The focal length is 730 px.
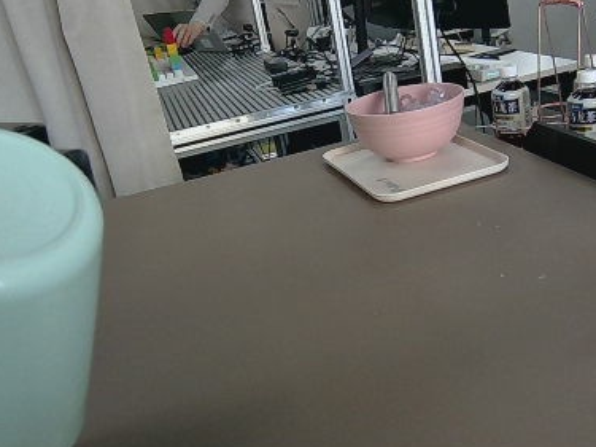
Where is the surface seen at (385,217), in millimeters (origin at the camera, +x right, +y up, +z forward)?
(118, 9, 986)

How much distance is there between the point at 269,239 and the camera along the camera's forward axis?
0.997m

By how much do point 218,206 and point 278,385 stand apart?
0.547m

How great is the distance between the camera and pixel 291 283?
85.5 cm

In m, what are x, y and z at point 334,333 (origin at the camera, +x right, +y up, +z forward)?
(0.036, -0.108, 0.730)

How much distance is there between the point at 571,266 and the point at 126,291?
52.7 centimetres

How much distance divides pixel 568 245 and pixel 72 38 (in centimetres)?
133.8

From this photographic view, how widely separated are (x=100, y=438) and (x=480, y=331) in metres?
0.345

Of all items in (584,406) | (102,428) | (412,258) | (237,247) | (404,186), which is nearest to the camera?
(584,406)

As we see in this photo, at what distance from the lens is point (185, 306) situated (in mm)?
855

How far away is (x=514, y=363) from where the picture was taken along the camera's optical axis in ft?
2.026

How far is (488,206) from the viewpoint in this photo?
94.9 centimetres

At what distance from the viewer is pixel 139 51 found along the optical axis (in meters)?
1.798

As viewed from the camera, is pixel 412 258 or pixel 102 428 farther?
pixel 412 258

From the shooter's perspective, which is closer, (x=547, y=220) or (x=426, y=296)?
(x=426, y=296)

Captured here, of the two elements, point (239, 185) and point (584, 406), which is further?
point (239, 185)

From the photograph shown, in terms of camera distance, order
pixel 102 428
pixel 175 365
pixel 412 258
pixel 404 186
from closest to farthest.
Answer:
pixel 102 428 → pixel 175 365 → pixel 412 258 → pixel 404 186

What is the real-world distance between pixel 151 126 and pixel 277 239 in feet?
3.148

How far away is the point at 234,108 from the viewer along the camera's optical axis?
6.811 ft

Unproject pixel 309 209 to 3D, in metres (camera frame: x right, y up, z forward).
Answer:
(0.017, 0.021, 1.073)

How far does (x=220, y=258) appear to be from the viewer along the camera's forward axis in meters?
0.966

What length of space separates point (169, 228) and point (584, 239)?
602 mm

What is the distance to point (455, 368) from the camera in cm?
62.9
